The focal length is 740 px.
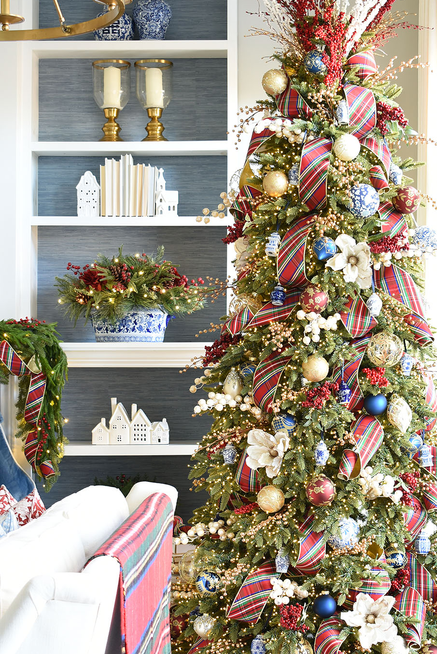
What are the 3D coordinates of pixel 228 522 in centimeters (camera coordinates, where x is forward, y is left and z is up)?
(243, -3, -64)

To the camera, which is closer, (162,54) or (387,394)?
(387,394)

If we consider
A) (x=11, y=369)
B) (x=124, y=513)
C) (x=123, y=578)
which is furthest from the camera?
(x=11, y=369)

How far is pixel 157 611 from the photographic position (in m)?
1.92

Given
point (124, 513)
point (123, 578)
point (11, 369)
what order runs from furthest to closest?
point (11, 369), point (124, 513), point (123, 578)

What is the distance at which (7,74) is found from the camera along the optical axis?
357 cm

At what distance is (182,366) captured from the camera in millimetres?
3462

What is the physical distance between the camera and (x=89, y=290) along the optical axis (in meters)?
3.29

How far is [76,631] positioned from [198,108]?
2.97 metres

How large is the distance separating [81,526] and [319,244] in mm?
1109

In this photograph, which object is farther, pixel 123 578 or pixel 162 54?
pixel 162 54

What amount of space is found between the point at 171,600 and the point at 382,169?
5.39 feet

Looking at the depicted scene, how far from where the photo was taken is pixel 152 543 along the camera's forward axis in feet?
5.99

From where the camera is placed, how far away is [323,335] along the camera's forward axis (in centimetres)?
232

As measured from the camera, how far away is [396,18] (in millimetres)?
3341

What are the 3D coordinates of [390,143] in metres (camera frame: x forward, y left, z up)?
(2.52, -0.59, 0.63)

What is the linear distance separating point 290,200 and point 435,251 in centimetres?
50

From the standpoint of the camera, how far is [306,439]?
227 centimetres

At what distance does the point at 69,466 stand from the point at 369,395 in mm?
1890

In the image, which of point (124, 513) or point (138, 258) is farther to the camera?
point (138, 258)

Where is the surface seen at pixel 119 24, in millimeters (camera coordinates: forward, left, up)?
(3588, 468, 1435)

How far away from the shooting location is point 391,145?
2.53 m

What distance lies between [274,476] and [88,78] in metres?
2.41
